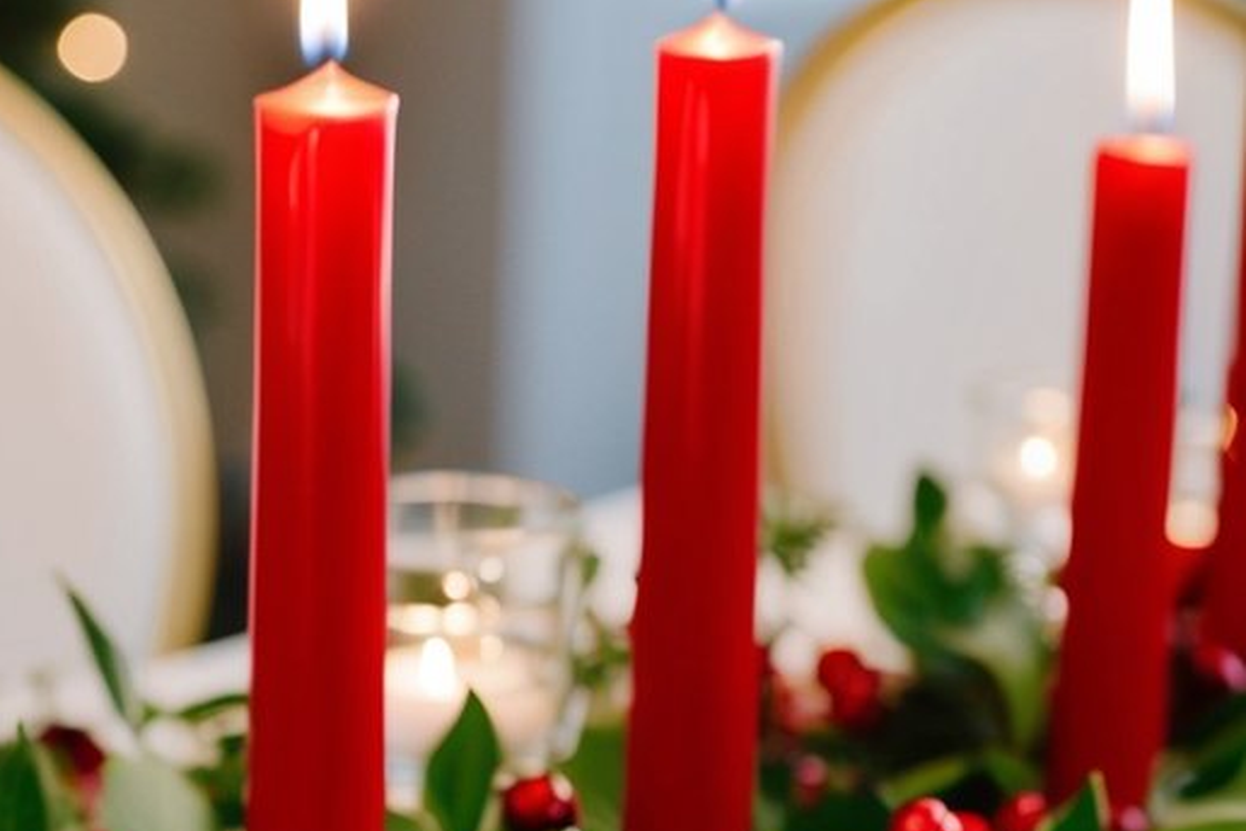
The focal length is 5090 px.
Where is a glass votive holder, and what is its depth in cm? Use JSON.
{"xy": [481, 617], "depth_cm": 142.0}
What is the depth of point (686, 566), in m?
1.091
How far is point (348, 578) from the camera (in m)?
1.001
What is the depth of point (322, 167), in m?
0.983
